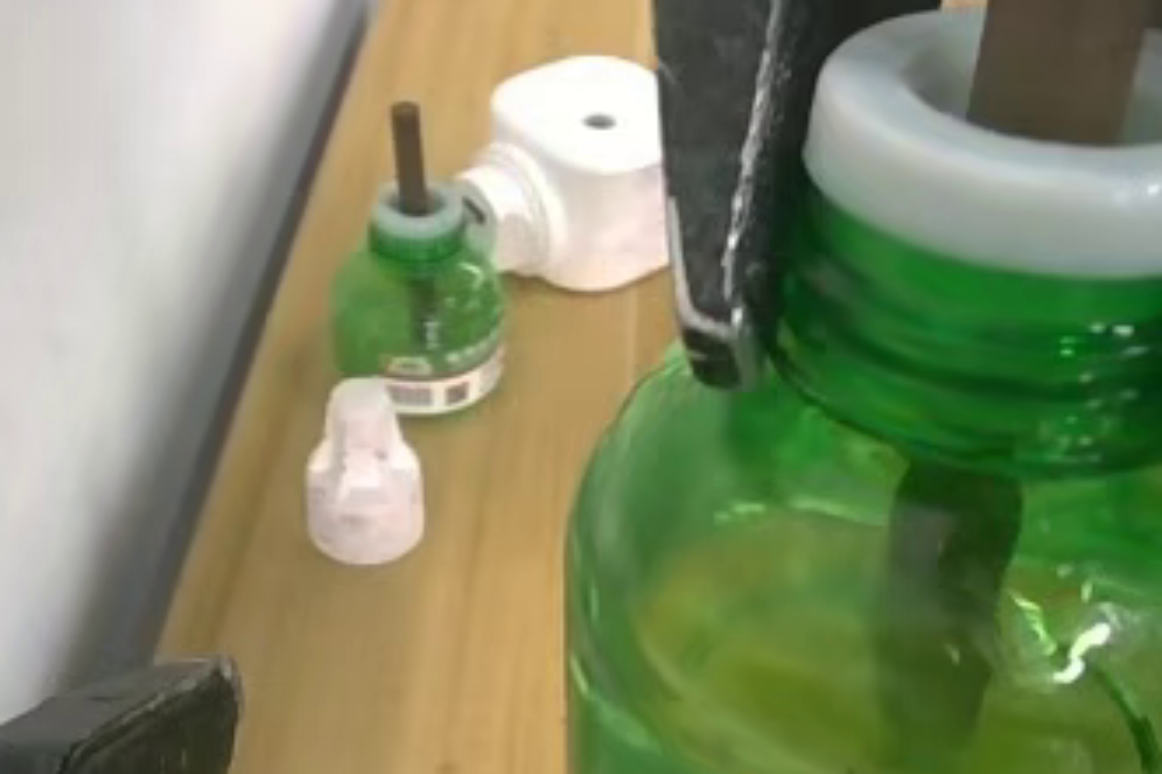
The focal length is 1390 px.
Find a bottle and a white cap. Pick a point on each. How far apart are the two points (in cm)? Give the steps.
Bottle: pixel (957, 656), depth ≈ 7.5 cm
White cap: pixel (365, 474), depth ≈ 31.4 cm
Difference in the image plane ≈ 7.5 cm
Depth difference = 31.4 − 7.5 = 23.9 cm
Straight-line distance = √(difference in the image plane² + depth difference²) = √(7.5² + 23.9²) = 25.0 cm
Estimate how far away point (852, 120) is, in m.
0.065
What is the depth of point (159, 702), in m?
0.084
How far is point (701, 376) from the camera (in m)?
0.077
